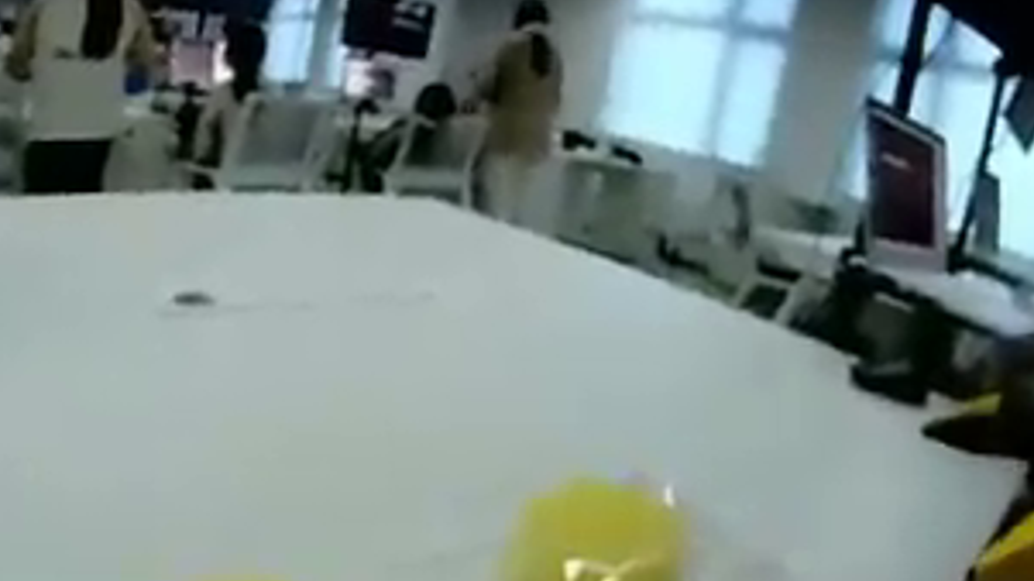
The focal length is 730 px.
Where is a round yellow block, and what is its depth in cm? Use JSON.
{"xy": [592, 568], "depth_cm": 27.9}
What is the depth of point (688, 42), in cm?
504.1
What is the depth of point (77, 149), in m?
2.258
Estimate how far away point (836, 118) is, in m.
4.426
